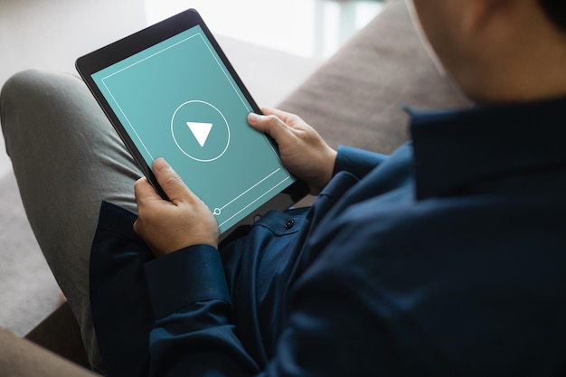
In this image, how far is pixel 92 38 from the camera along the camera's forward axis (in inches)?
85.5

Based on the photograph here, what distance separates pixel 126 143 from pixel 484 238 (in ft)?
1.64

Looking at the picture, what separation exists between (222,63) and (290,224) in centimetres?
25

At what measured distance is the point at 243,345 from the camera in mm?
720

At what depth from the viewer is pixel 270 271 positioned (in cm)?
76

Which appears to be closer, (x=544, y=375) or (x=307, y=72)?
(x=544, y=375)

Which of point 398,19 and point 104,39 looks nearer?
point 398,19

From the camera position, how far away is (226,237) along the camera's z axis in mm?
836

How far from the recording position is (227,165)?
853mm

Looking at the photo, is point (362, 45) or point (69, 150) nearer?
point (69, 150)

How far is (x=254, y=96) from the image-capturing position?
200cm

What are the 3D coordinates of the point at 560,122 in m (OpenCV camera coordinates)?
(0.19, -0.05, 0.44)

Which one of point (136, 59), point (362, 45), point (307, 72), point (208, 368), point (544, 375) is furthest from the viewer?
point (307, 72)

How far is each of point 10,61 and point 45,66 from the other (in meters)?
0.12

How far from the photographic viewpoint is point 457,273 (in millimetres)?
433

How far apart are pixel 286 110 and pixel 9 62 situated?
3.88ft

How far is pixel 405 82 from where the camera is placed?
1269 millimetres

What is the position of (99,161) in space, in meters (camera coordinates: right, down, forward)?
(-0.26, -0.04, 0.89)

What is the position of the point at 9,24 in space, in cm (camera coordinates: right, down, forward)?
(-93, -56, 219)

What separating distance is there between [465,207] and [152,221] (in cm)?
42

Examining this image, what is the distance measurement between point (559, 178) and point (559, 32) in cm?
10

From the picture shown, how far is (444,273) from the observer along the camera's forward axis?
44 centimetres

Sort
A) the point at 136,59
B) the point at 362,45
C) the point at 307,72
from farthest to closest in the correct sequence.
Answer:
1. the point at 307,72
2. the point at 362,45
3. the point at 136,59
